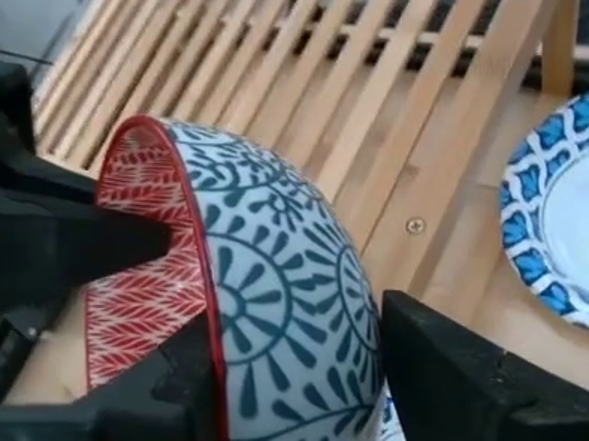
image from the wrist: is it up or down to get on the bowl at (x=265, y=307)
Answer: up
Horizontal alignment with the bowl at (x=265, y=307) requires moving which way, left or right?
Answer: left
